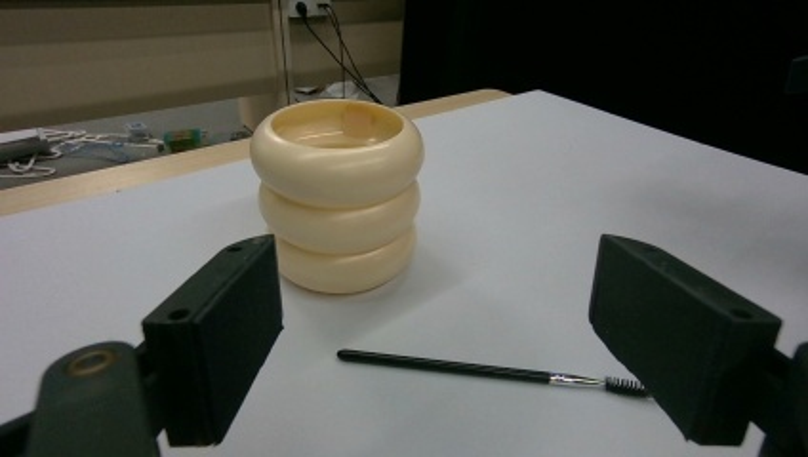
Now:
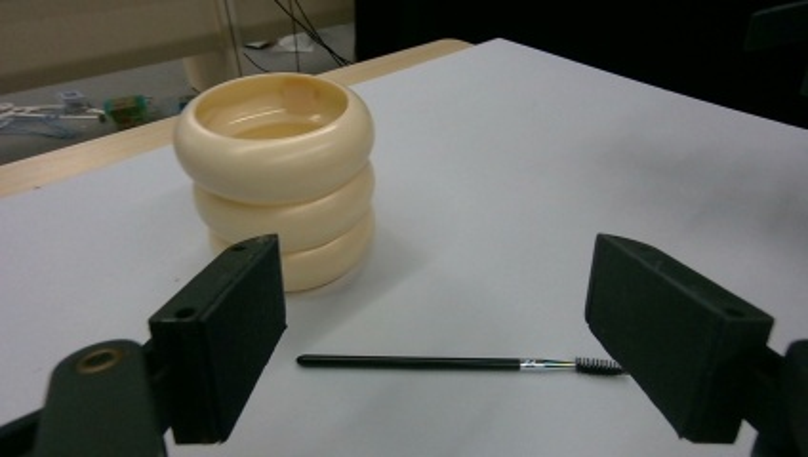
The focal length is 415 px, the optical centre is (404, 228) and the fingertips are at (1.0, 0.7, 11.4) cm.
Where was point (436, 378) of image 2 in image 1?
[467, 383]
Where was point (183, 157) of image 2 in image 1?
[257, 161]
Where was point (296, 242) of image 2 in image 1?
[343, 246]
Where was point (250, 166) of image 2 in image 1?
[314, 170]
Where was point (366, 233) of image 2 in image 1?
[408, 247]
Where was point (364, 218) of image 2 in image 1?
[407, 232]
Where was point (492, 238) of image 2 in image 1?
[526, 263]
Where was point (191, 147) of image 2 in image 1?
[265, 152]
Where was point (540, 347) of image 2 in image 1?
[571, 365]
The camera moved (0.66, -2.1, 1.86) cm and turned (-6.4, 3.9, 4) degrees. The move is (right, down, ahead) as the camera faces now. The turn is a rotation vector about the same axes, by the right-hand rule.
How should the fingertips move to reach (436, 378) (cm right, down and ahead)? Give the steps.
In image 1: (467, 383)
Lens distortion: small
Without the rotation = (467, 383) rotated by (6.4, -3.9, -4) degrees = (445, 327)
Parallax in y = 327 - 378 = -51 px
Pixels from centre = 327 - 228 = 99 px
Depth = (focal length * move down - pixels from centre * move ahead) / parallax = (415 * (-2.1) - 99 * 1.86) / (-51) = (-871.5 - 184.14) / (-51) = -1055.64 / (-51) = 20.7 cm
Right of the camera = (x - centre x) * depth / focal length = (436 - 404) * 20.7 / 415 = 1.6 cm
Down from the camera = (y - centre y) * depth / focal length = (378 - 228) * 20.7 / 415 = 7.5 cm
From the fingertips = (right, down, depth) - fingertips = (1.6, 7.5, 20.7) - (1.0, 0.7, 11.4) = (0.6, 6.8, 9.3) cm
Between the fingers? no
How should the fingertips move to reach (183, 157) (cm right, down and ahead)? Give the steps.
In image 1: (257, 161)
Lens distortion: small
Without the rotation = (257, 161) rotated by (6.4, -3.9, -4) degrees = (214, 122)
Parallax in y = 122 - 157 = -35 px
Pixels from centre = 122 - 228 = -106 px
Depth = (focal length * move down - pixels from centre * move ahead) / parallax = (415 * (-2.1) - (-106) * 1.86) / (-35) = (-871.5 - (-197.16)) / (-35) = -674.34 / (-35) = 19.3 cm
Right of the camera = (x - centre x) * depth / focal length = (183 - 404) * 19.3 / 415 = -10.3 cm
Down from the camera = (y - centre y) * depth / focal length = (157 - 228) * 19.3 / 415 = -3.3 cm
From the fingertips = (right, down, depth) - fingertips = (-10.3, -3.3, 19.3) - (1.0, 0.7, 11.4) = (-11.3, -4.0, 7.9) cm
Between the fingers? no
